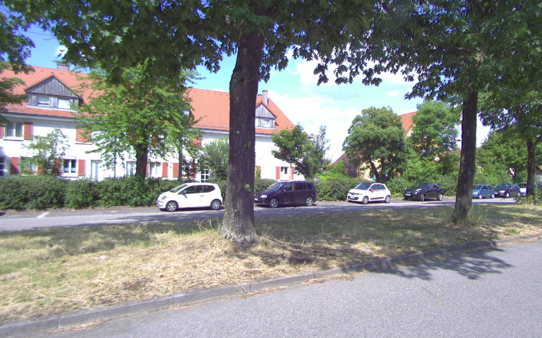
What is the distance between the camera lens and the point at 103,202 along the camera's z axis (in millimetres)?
17327

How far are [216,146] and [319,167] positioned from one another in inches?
342

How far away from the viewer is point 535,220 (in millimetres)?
9952

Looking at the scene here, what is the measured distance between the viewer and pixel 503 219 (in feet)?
32.4

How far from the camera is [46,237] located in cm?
684

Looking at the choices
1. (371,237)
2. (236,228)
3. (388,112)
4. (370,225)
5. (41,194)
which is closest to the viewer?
(236,228)

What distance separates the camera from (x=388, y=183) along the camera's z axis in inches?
1183

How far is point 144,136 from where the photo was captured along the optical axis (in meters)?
18.9

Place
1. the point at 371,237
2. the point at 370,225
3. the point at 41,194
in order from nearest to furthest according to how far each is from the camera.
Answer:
the point at 371,237 → the point at 370,225 → the point at 41,194

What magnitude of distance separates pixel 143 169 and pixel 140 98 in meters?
4.14

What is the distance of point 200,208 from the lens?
18470 millimetres

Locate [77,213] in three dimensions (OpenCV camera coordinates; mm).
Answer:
(-9463, 2127, 15530)

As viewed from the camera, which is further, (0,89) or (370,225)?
(0,89)

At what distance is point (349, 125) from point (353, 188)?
1202 cm

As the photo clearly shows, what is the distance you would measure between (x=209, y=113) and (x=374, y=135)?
55.7 feet

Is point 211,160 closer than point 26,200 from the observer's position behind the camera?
No

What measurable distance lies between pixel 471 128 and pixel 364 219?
3962mm

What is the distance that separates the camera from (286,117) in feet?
124

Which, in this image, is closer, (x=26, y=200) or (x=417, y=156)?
(x=26, y=200)

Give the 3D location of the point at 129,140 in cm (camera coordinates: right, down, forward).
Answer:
(-778, -150, 1739)

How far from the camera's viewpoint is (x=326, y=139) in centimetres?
2501

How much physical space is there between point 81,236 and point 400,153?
27917 mm

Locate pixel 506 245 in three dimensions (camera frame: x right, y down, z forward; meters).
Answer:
(5.37, 1.67, 6.98)
